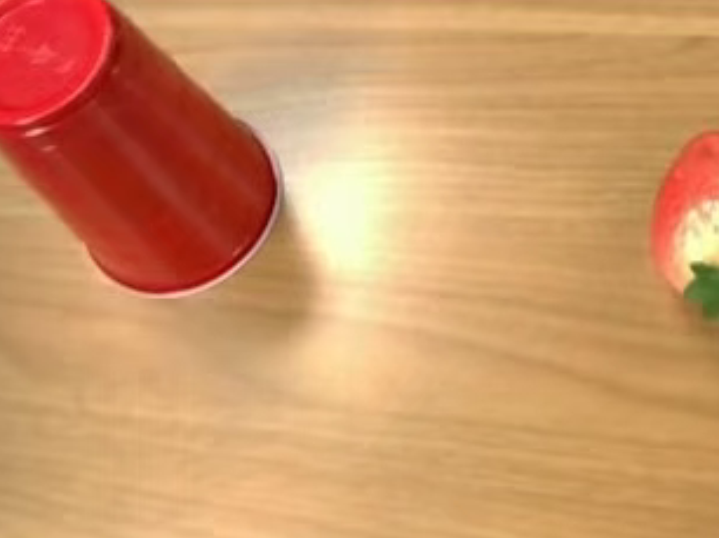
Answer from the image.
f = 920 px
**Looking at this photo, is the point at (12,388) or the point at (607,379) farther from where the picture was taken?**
The point at (12,388).

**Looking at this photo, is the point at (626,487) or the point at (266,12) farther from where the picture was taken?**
The point at (266,12).

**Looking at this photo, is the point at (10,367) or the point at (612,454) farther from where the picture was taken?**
The point at (10,367).

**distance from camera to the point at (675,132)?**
Approximately 389 millimetres.

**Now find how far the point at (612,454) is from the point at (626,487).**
Approximately 14 millimetres.

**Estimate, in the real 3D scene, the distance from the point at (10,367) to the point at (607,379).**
Approximately 265 millimetres.

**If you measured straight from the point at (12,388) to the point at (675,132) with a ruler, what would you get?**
Approximately 314 millimetres.

